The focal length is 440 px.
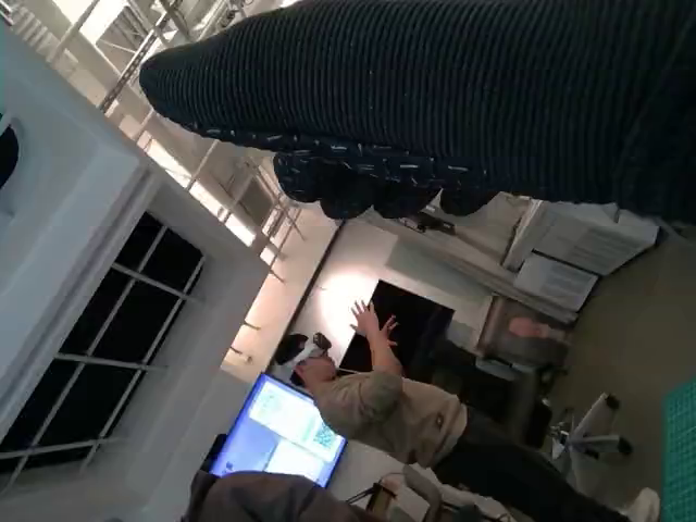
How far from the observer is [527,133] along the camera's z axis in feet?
0.211

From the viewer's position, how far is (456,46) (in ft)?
0.215

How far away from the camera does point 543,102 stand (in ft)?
0.204

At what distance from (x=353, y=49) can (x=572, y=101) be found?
0.034 metres

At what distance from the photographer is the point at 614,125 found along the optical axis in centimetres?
5.9

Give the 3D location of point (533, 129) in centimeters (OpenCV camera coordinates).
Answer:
(2.7, -1.9, 6.4)

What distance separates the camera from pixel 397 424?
1.412 m

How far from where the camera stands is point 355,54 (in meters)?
0.069

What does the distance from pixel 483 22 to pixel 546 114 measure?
17 millimetres

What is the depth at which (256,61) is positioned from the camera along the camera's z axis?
78mm

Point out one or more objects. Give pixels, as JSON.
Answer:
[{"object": "person", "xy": [392, 408]}]

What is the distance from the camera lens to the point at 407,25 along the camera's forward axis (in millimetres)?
68

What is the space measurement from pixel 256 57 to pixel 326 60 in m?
0.015

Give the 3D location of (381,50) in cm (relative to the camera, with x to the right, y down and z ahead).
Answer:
(0.5, -3.3, 6.8)

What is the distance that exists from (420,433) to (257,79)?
146.6cm
